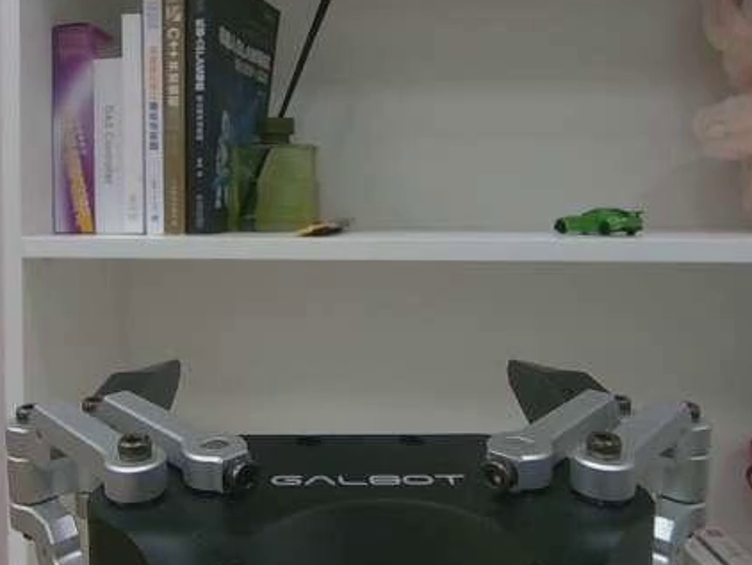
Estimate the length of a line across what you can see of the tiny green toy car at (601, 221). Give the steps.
Real size: about 7.4 cm
Edge pixels: (556, 221), (642, 221)
Size in pixels = 642 - 556 = 86 px
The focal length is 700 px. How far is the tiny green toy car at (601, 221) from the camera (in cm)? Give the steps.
Distance = focal length * real size / size in pixels = 700 * 7.4 / 86 = 60.2 cm
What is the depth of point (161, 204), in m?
0.67
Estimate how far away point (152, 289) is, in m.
0.86
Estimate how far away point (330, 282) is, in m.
0.84
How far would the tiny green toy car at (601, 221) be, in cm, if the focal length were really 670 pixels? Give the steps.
Distance = focal length * real size / size in pixels = 670 * 7.4 / 86 = 57.7 cm
